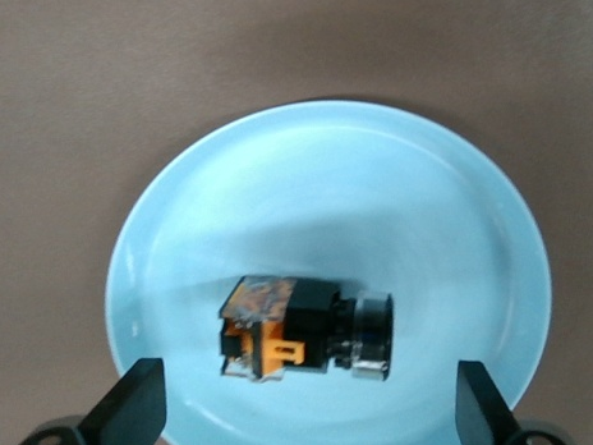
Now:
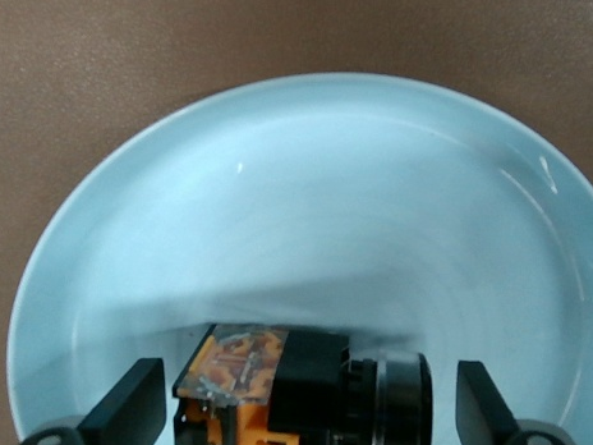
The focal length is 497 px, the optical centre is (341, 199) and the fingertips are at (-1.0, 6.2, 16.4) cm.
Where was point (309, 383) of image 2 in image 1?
[310, 310]
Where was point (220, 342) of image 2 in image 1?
[249, 286]
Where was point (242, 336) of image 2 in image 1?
[263, 284]
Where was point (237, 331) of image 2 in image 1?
[260, 281]
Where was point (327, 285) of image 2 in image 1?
[324, 247]
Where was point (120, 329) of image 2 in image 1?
[179, 280]
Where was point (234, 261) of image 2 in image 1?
[258, 230]
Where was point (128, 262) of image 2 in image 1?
[185, 232]
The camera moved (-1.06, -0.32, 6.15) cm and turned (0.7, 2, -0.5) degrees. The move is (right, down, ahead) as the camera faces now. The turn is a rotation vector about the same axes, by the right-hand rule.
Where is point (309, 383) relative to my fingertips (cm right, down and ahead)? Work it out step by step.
Same point in image 1: (310, 310)
Lens distortion: small
Without the rotation = (310, 310) rotated by (-0.7, -2, 0.5) degrees = (291, 316)
Parallax in y = 316 - 383 = -67 px
Pixels from centre = 316 - 199 = 117 px
Depth = (focal length × move down - pixels from centre × move ahead) / parallax = (497 × (-0.32) - 117 × 6.15) / (-67) = (-159.04 - 719.55) / (-67) = -878.59 / (-67) = 13.1 cm
Right of the camera = (x - centre x) × depth / focal length = (309 - 341) × 13.1 / 497 = -0.8 cm
Down from the camera = (y - centre y) × depth / focal length = (383 - 199) × 13.1 / 497 = 4.8 cm
From the fingertips = (right, down, depth) - fingertips = (-0.8, 4.8, 13.1) - (-1.0, 6.2, 16.4) = (0.2, -1.4, -3.3) cm
Between the fingers? maybe
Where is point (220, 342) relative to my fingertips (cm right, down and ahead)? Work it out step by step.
Same point in image 1: (249, 286)
Lens distortion: small
Without the rotation = (249, 286) rotated by (-0.7, -2, 0.5) degrees = (230, 292)
Parallax in y = 292 - 342 = -50 px
Pixels from centre = 292 - 199 = 93 px
Depth = (focal length × move down - pixels from centre × move ahead) / parallax = (497 × (-0.32) - 93 × 6.15) / (-50) = (-159.04 - 571.95) / (-50) = -730.99 / (-50) = 14.6 cm
Right of the camera = (x - centre x) × depth / focal length = (220 - 341) × 14.6 / 497 = -3.6 cm
Down from the camera = (y - centre y) × depth / focal length = (342 - 199) × 14.6 / 497 = 4.2 cm
From the fingertips = (right, down, depth) - fingertips = (-3.6, 4.2, 14.6) - (-1.0, 6.2, 16.4) = (-2.6, -2.0, -1.8) cm
Between the fingers? no
